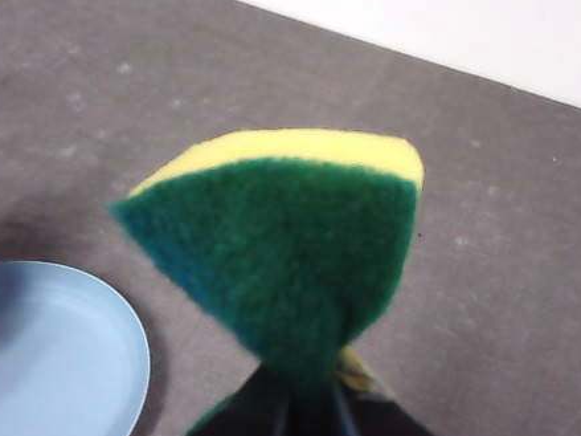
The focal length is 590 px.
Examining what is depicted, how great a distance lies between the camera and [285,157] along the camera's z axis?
0.332 ft

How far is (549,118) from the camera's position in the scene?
0.710 m

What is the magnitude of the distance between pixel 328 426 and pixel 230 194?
4.4 cm

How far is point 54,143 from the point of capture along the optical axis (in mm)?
597

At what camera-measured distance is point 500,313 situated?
51.5cm

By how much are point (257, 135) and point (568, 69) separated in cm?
69.8

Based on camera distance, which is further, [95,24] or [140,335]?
[95,24]

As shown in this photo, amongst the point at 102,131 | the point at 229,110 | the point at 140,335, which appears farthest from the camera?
the point at 229,110

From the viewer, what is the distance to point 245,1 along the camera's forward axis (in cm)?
81.3

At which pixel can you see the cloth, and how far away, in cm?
[286,251], 10.3 cm

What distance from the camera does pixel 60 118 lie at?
2.037 feet

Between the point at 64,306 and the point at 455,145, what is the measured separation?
434 millimetres

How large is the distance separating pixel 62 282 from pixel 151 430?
0.445ft

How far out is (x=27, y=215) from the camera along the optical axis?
1.754 ft

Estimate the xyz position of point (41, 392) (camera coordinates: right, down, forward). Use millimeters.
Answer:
(-174, 123, 421)

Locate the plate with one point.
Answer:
(1, 390)

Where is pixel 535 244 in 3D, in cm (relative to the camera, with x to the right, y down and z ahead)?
(23.8, 2.6, 57.3)

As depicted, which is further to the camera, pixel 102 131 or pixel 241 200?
pixel 102 131

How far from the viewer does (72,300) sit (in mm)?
466
